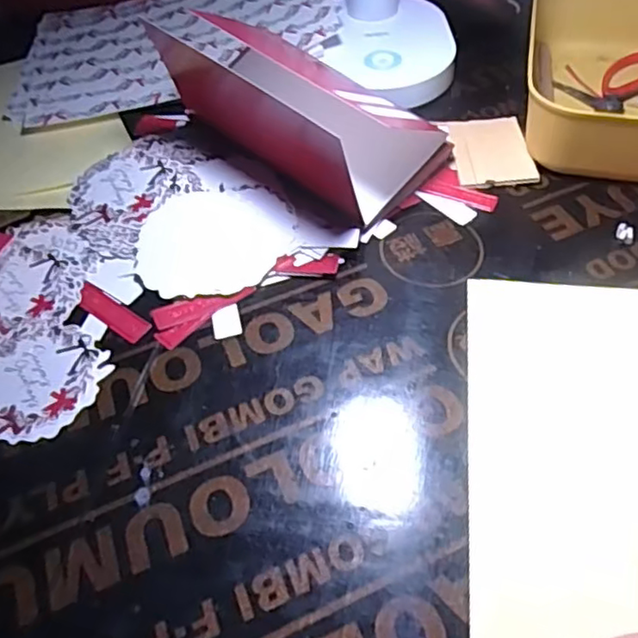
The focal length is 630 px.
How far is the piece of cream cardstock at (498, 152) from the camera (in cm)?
44.5
